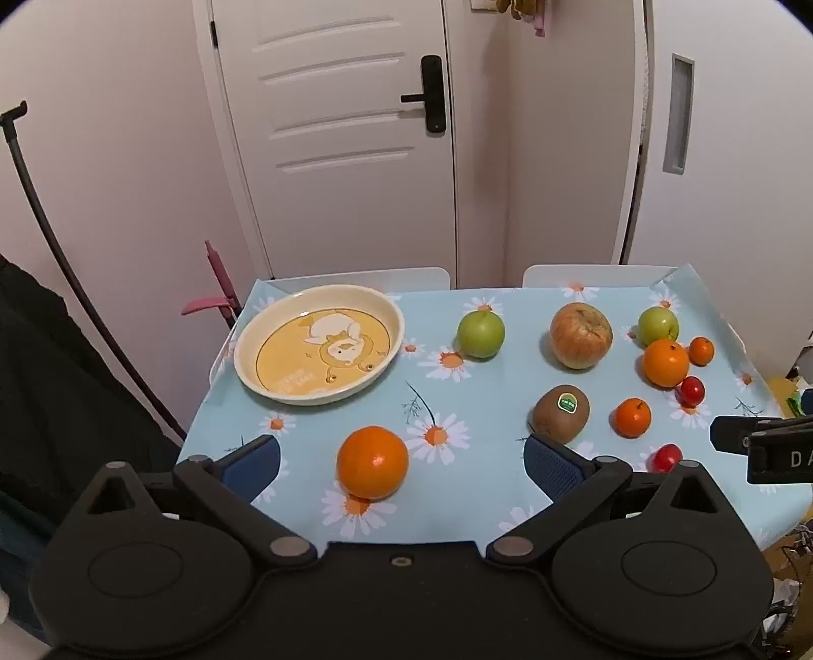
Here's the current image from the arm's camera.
(1) When the kiwi is spotted after the large orange seen at (x=374, y=459) during a straight side-to-side glance across the photo, toward which side, left or right, is the glance moving?
Solution: Right
(2) If the kiwi tows the large orange seen at (x=374, y=459) behind it, which way is the pair heading in the image, left or right?
Solution: Right
